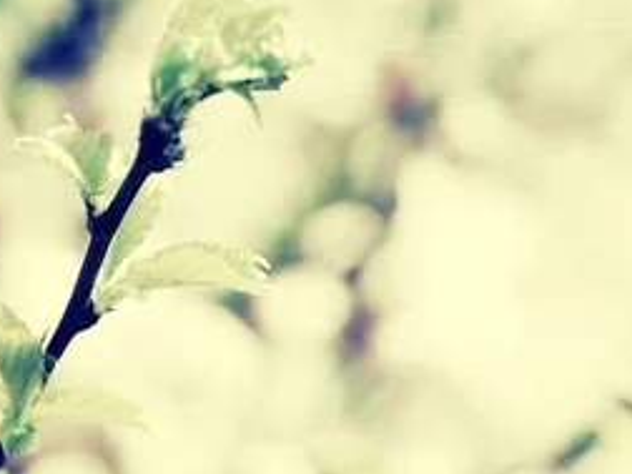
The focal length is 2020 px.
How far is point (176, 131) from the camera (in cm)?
17.2
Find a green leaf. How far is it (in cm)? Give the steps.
Location: (186, 272)
Edge pixels: (96, 289), (267, 262)
Apparent span = √((267 - 96)² + (289 - 262)²) = 173 px
True span ≈ 1.5 cm
Depth = focal length × true span / apparent span = 2020 × 1.5 / 173 = 17.5 cm
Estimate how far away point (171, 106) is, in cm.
17.0
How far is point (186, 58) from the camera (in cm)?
17.0
